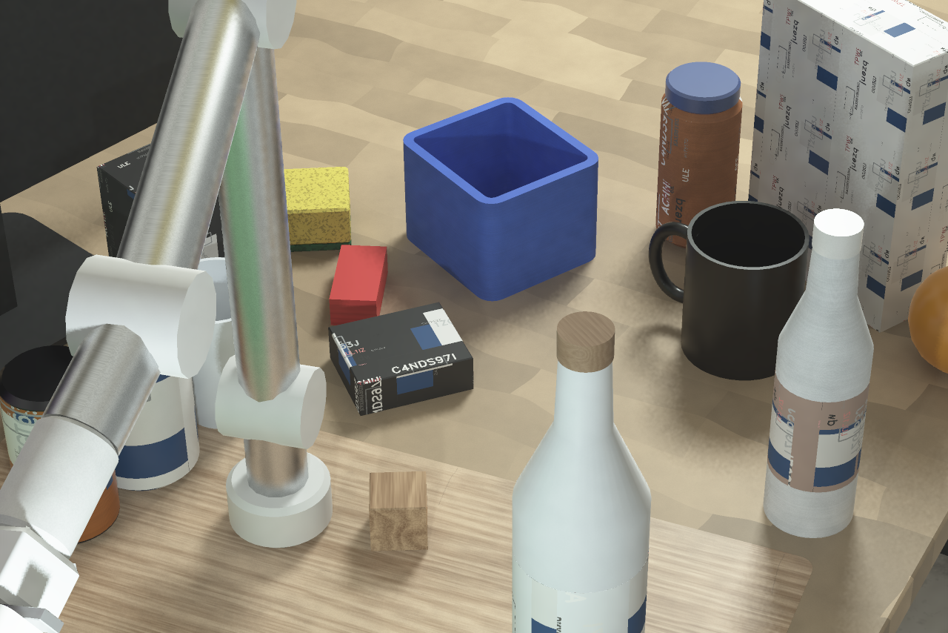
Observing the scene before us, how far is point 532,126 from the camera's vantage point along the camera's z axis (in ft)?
5.567

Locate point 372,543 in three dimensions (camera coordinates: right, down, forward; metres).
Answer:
(-0.066, 0.149, 1.421)

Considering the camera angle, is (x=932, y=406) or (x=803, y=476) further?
(x=932, y=406)

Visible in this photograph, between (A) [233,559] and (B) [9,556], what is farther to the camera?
(A) [233,559]

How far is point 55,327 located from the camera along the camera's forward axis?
1611 millimetres

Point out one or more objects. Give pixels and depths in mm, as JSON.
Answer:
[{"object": "mug", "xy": [733, 296], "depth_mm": 1525}, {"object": "bottle", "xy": [820, 389], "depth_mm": 1358}]

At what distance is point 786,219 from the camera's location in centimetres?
156.6

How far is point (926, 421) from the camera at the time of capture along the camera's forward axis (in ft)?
5.012

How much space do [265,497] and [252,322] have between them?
143mm

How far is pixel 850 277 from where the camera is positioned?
4.356ft

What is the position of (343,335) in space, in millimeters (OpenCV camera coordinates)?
(-94, 14, 1567)

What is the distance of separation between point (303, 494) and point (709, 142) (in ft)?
1.432

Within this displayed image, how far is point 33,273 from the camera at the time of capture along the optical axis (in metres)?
1.666

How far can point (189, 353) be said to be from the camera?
104.9 centimetres

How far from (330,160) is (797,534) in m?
0.571

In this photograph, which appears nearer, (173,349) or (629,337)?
(173,349)

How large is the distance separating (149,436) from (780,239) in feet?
1.570

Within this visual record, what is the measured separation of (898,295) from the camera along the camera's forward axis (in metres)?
1.599
